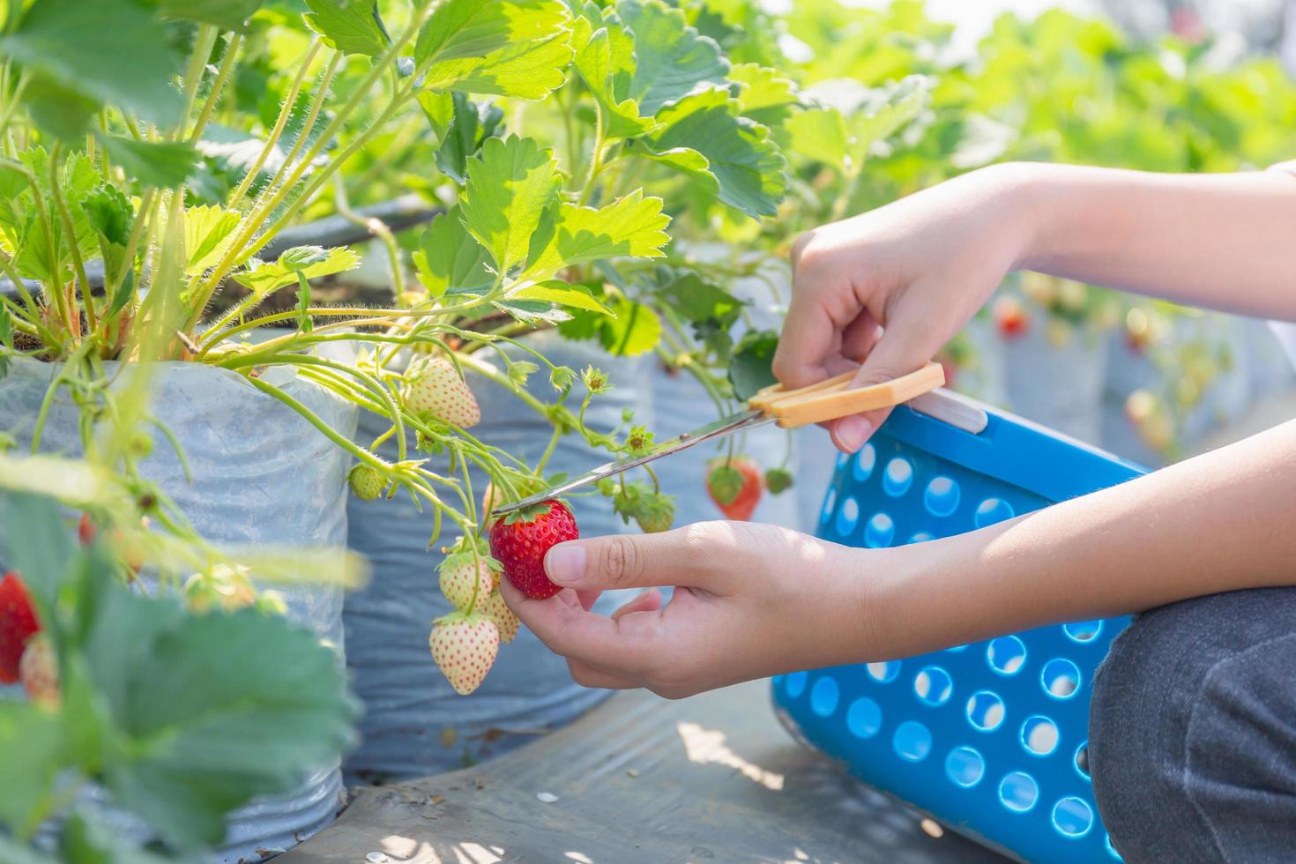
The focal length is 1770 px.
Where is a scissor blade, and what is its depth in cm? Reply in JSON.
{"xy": [648, 458], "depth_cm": 67.7}
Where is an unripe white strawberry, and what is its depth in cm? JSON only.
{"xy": [464, 649], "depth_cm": 63.7}
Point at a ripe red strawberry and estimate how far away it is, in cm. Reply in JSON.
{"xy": [532, 544], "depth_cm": 64.4}
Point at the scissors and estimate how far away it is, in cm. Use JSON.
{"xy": [763, 413], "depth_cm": 74.0}
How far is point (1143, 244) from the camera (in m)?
0.818
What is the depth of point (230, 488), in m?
0.641
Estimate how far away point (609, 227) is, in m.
0.633
